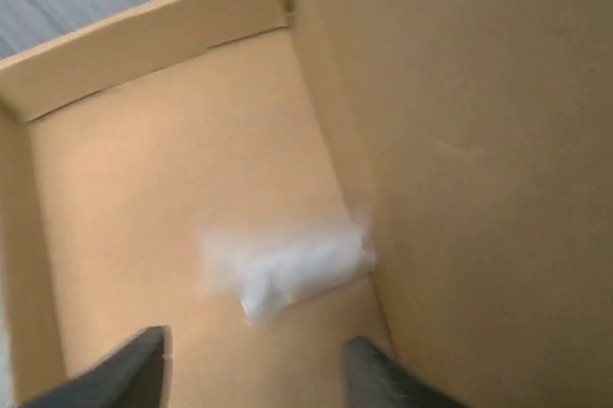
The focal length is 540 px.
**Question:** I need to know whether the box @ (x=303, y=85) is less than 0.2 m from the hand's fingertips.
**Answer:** yes

